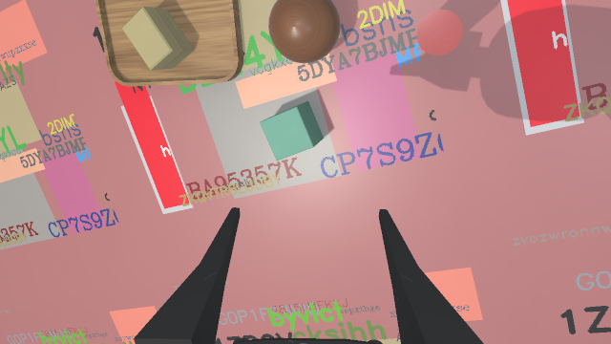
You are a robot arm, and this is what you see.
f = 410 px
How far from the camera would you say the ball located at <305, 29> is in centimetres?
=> approx. 27.5 cm
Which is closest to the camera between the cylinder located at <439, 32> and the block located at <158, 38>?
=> the cylinder
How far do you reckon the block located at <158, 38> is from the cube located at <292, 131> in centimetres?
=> approx. 12.9 cm
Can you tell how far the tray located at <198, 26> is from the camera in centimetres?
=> approx. 34.7 cm
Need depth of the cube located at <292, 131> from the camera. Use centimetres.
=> approx. 31.7 cm
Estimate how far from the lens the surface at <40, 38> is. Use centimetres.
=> approx. 39.9 cm
